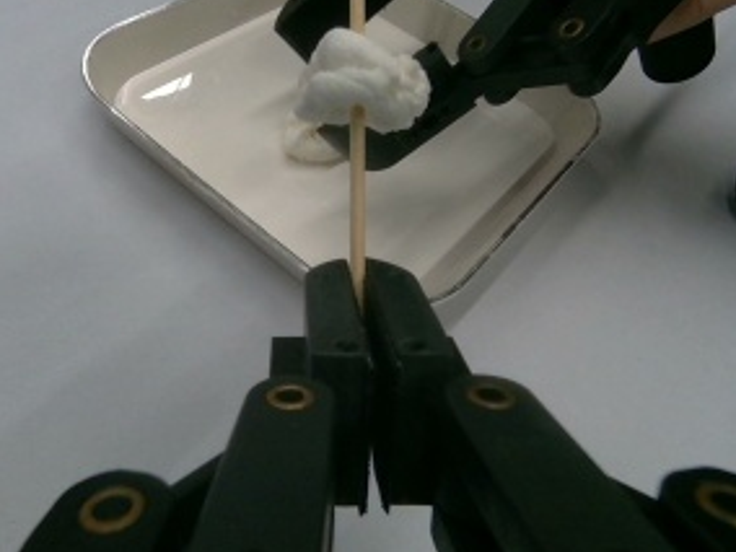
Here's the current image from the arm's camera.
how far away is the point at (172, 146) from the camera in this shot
18.7 centimetres
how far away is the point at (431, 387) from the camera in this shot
7.5 centimetres
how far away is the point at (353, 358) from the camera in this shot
7.6 centimetres
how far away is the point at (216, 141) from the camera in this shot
19.3 centimetres
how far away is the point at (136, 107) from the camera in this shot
19.4 centimetres
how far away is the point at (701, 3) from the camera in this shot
16.7 centimetres
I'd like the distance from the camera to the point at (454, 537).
7.1 centimetres
